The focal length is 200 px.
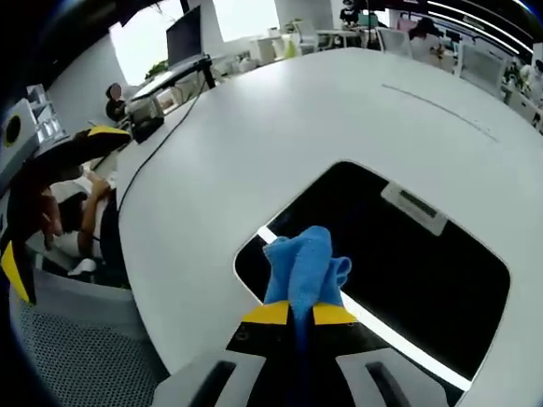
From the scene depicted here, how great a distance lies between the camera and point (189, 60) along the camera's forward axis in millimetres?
569

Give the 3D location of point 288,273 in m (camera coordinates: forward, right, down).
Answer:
(0.116, 0.010, 0.043)

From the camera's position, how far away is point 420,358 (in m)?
0.07

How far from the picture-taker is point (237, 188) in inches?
8.46

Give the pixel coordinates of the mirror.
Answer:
(405, 257)

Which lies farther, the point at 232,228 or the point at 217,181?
the point at 217,181

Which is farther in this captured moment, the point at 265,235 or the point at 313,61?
the point at 313,61

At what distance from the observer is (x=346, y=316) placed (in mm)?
78

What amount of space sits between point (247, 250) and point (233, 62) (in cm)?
516.7

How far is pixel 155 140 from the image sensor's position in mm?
398

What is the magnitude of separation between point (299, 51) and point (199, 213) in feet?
12.97

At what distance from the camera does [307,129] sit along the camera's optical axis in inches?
10.15

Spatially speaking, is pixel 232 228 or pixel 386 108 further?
pixel 386 108

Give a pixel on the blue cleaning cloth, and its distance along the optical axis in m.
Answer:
[304,263], 0.108 m

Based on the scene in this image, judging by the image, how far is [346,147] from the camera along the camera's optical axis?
219 millimetres

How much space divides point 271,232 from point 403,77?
22.36 inches

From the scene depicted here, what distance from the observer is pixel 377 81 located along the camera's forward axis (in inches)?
14.12

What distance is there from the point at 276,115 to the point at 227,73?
4976 millimetres

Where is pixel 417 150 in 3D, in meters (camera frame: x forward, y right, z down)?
(0.194, 0.183, -0.072)
